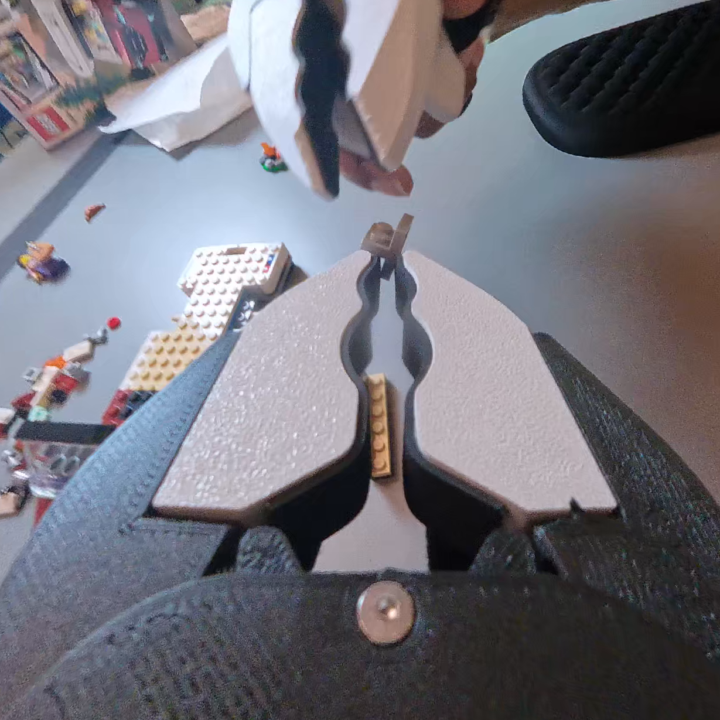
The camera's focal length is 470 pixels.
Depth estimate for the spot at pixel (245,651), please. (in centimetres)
5.3
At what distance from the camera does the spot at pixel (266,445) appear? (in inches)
3.0
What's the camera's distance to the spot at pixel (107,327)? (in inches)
13.0
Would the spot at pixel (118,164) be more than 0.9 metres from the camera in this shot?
Nope.
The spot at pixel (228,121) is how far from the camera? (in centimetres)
44.0
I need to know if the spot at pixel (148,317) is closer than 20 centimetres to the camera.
Nope.
